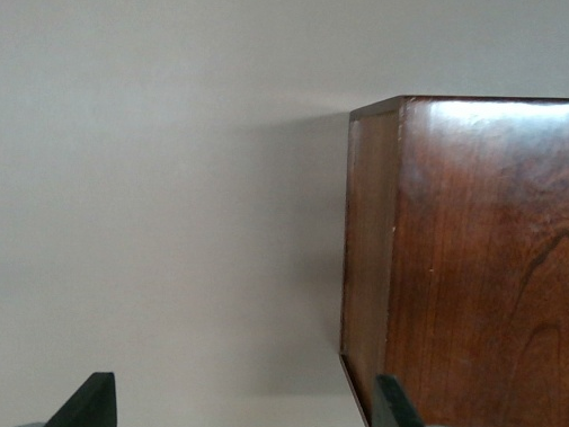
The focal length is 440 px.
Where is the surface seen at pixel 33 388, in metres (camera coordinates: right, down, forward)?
(-0.367, 0.255, 0.610)

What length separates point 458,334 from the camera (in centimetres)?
40.5

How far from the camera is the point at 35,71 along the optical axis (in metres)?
0.546

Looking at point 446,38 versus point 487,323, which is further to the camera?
point 446,38

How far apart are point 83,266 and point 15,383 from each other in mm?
210

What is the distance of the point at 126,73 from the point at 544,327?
54.7 cm

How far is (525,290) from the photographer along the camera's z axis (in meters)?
0.403

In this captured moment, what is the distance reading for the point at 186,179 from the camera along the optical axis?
22.75 inches

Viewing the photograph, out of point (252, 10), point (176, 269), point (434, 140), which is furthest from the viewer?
point (176, 269)

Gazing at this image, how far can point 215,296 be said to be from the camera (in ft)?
1.987

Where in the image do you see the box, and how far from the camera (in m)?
(494, 273), 0.398 m

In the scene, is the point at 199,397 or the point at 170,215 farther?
the point at 199,397

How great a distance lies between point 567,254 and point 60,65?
1.975 feet

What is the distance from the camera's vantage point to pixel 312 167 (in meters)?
0.585

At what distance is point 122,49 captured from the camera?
1.799 ft

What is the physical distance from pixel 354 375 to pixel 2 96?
56.7 centimetres

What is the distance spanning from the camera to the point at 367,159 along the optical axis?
483 millimetres

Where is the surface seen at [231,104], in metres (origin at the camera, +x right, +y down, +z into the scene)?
(-0.069, -0.140, 0.567)
